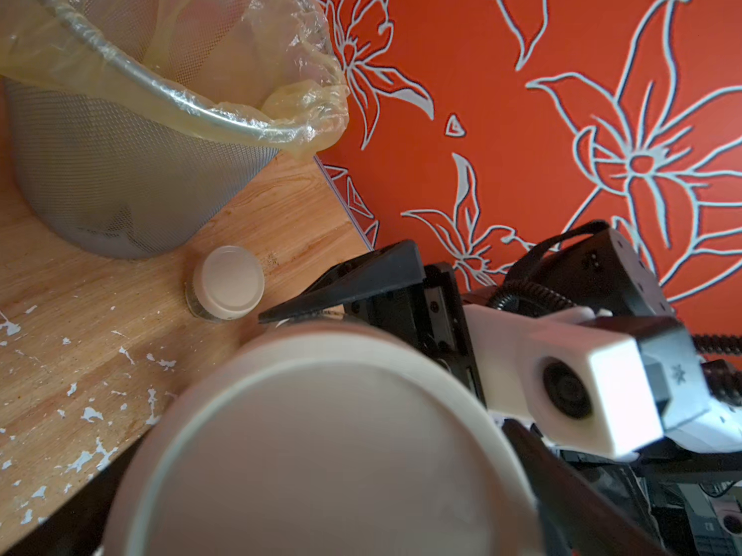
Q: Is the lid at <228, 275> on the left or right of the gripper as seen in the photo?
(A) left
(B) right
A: A
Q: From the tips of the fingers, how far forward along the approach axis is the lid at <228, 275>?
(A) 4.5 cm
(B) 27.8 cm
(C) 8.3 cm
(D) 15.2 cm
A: B
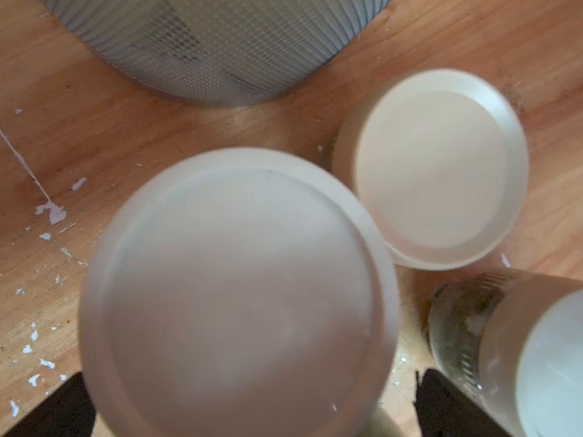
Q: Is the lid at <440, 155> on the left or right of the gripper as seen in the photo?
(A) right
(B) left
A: A
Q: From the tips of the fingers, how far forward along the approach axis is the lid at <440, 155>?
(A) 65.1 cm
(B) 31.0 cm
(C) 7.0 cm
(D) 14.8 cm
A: C
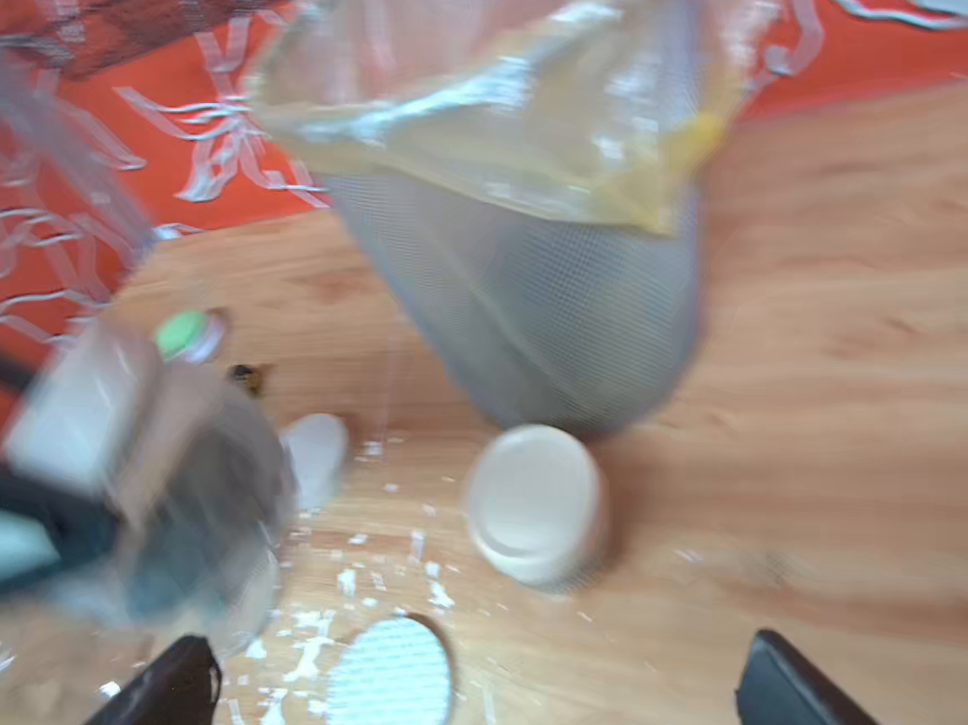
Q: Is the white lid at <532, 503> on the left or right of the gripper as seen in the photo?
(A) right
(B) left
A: A
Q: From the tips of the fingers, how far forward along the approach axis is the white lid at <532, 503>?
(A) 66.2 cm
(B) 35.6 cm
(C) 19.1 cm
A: C
